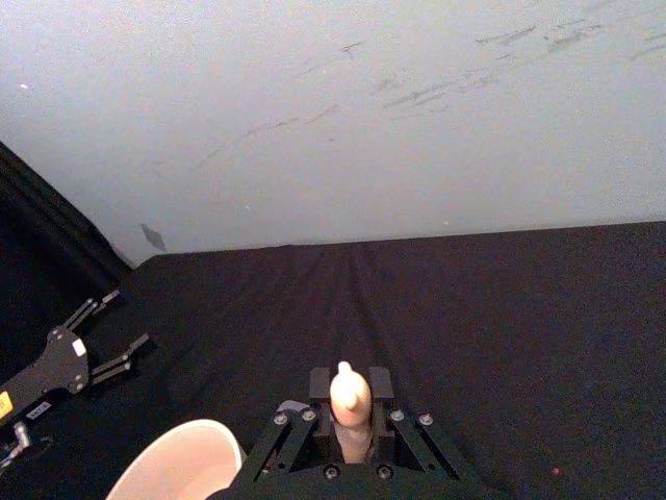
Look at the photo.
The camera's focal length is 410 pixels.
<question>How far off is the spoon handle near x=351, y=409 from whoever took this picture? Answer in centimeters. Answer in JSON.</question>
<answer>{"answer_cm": 14.3}</answer>
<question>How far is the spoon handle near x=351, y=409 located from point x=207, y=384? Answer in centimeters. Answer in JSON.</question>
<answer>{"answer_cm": 37.0}</answer>
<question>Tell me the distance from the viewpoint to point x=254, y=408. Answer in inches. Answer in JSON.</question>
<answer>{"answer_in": 15.8}</answer>
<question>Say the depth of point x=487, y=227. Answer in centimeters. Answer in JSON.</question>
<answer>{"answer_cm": 42.8}</answer>
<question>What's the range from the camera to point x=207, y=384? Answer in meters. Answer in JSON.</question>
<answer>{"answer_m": 0.467}</answer>
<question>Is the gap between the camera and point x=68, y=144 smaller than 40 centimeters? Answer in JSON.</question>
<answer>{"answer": false}</answer>
